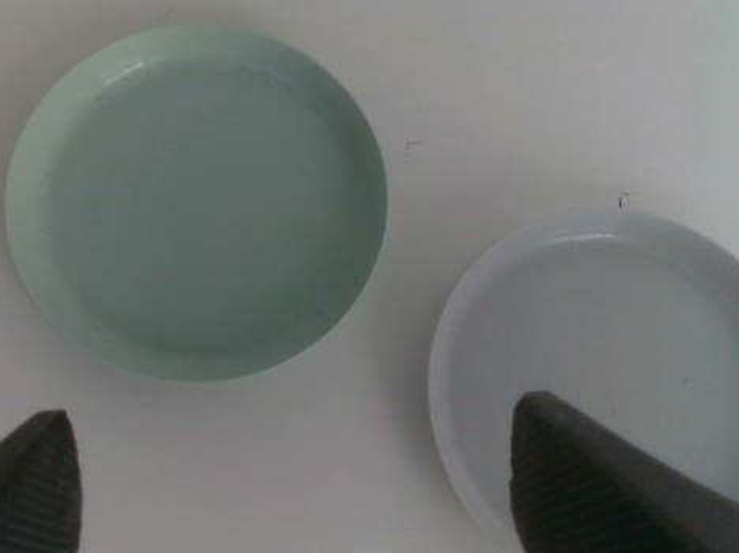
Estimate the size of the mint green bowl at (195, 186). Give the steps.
Actual size ~ 19.5 cm
Edges: (7, 202), (386, 202)
Size in pixels = 386 - 7 = 379 px
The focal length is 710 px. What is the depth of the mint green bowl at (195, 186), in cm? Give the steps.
Distance from the camera = focal length * actual size / size in pixels = 710 * 19.5 / 379 = 36.5 cm
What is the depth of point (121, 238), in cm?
36.9
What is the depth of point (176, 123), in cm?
38.9
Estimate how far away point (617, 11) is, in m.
0.425
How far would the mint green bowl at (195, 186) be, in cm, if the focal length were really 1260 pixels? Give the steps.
Distance from the camera = focal length * actual size / size in pixels = 1260 * 19.5 / 379 = 64.8 cm
